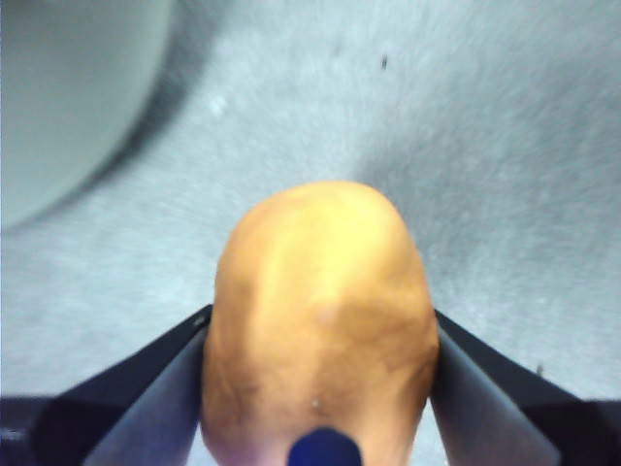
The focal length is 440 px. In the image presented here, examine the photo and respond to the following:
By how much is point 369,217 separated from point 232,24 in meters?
0.176

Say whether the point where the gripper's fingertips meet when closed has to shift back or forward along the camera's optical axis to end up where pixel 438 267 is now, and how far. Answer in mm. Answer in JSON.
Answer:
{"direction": "forward", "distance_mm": 83}

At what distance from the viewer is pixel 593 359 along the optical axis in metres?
0.209

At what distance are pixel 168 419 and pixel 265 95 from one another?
0.173 metres

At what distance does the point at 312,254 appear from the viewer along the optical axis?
91 mm

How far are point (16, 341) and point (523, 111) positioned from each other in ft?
0.960

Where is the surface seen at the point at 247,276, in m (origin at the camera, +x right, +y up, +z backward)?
(-0.015, -0.010, -0.094)

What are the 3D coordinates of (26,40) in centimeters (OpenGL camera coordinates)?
(-13.4, 8.8, -20.1)

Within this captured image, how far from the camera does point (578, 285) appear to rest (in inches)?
8.25

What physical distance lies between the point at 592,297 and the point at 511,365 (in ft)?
0.456

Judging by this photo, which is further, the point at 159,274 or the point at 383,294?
the point at 159,274

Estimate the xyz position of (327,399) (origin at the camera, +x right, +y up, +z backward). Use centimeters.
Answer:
(0.2, -3.3, -8.6)

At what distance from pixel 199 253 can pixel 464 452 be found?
0.167 metres

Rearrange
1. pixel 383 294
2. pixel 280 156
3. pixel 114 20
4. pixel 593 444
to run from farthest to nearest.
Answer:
pixel 280 156, pixel 114 20, pixel 383 294, pixel 593 444

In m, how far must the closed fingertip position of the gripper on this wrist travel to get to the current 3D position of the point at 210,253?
0.113

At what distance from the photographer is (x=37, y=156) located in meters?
0.193

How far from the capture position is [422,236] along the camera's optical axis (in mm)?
218

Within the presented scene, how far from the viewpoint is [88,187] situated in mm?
237

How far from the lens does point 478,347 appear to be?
110 millimetres

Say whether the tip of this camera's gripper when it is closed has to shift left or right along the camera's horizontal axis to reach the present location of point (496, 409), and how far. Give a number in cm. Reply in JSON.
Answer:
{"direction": "right", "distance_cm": 3.6}

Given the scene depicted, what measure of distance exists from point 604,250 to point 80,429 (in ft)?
0.729

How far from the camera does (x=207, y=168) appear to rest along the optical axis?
0.230m

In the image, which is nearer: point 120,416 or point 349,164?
point 120,416

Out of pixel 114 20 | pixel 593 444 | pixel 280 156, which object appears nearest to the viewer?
pixel 593 444

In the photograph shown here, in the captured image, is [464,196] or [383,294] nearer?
[383,294]

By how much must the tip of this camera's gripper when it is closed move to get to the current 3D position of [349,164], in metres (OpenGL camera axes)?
(0.016, 0.060, -0.088)

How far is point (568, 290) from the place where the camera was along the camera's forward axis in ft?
0.689
